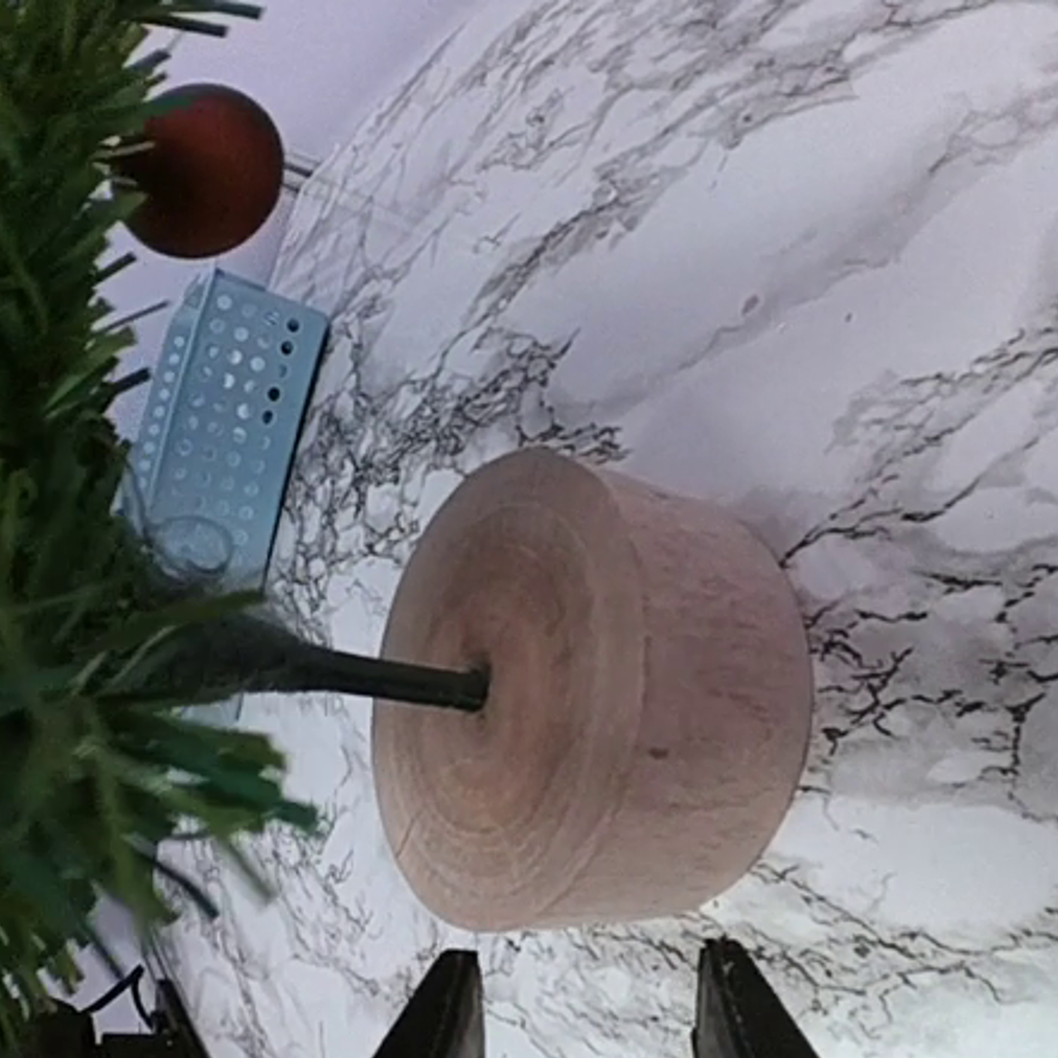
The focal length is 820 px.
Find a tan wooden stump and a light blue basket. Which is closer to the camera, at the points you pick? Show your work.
Tan wooden stump: pixel (619, 782), depth ≈ 13.8 cm
Light blue basket: pixel (228, 404), depth ≈ 45.1 cm
Depths: 13.8 < 45.1
Closer: tan wooden stump
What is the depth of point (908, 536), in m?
0.157
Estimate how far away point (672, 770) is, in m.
0.143
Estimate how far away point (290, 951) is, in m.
0.362
